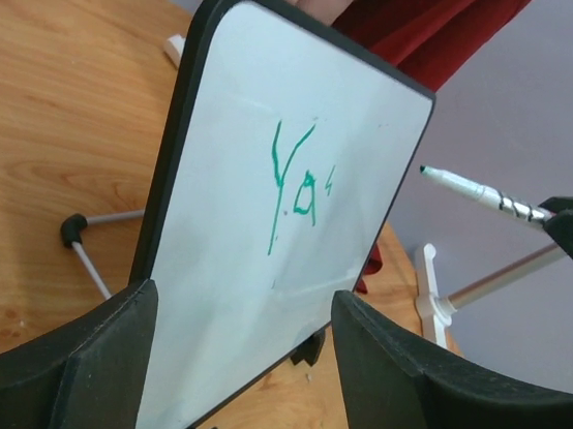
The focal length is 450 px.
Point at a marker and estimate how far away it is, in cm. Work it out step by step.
Position in the image: (484, 194)
Edges: (420, 168), (547, 221)
Span in pixels = √((547 − 420)² + (221 − 168)²) = 138 px
Actual span ≈ 6.4 cm
Distance = focal length × actual span / span in pixels = 450 × 6.4 / 138 = 20.9 cm
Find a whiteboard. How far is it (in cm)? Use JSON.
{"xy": [299, 117], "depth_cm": 18.2}
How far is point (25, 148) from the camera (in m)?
0.292
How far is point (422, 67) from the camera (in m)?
0.384
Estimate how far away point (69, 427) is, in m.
0.079
